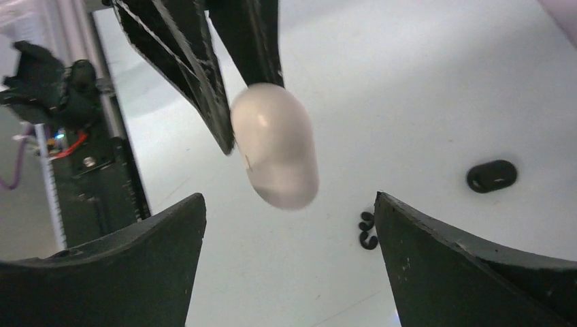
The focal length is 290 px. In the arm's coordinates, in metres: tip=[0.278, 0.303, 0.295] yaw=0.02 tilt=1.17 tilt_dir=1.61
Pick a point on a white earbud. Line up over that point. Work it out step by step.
White earbud: at (269, 116)
Spot straight below the gripper: (289, 198)
Gap right in the picture ≈ -0.006 m
Gap up in the picture ≈ 0.026 m
Picture right, in the arm's axes = (cos(yaw), sin(yaw)) = (cos(0.02), sin(0.02)) = (1.000, 0.020)
Picture up, in the arm's axes = (-sin(yaw), cos(yaw)) = (-0.020, 1.000)
Move = gap right × picture right + gap up × picture up = -0.006 × (1.000, 0.020) + 0.026 × (-0.020, 1.000) = (-0.007, 0.026) m
Goal = tip + move = (0.278, 0.303) + (-0.007, 0.026) = (0.271, 0.329) m
Distance to move = √((-0.007)² + 0.026²) = 0.027 m
Already lined up (within 0.02 m)? 0.027 ≥ 0.02, so no
